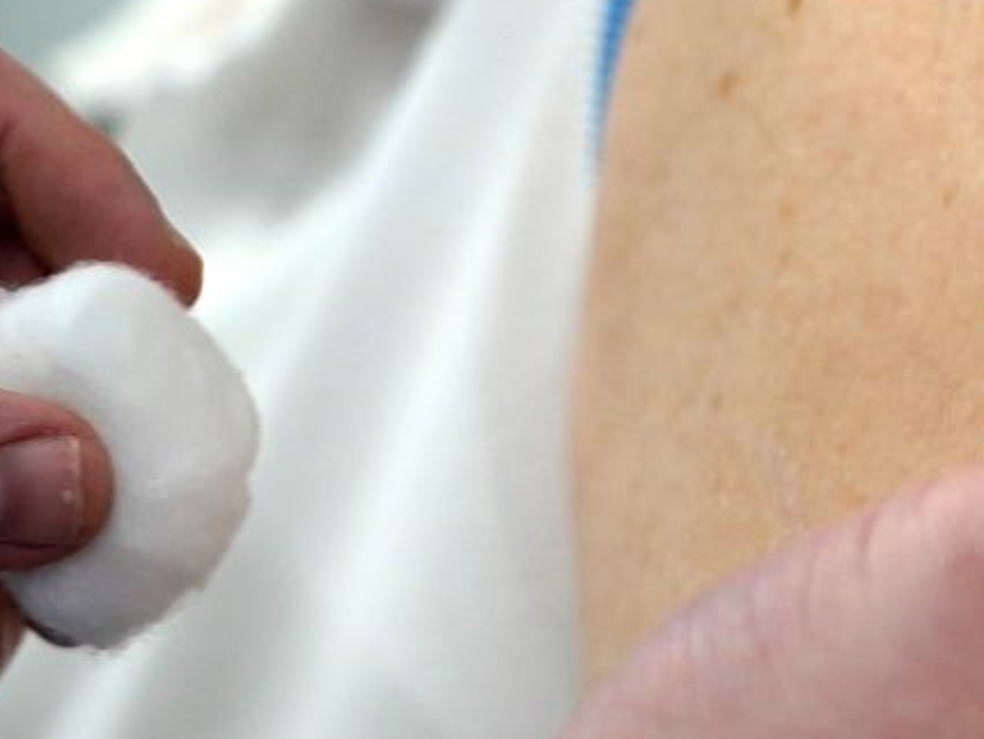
(1) Range to the cotton ball at pixel (136,423), in centimetres?
Solution: 44.5 cm
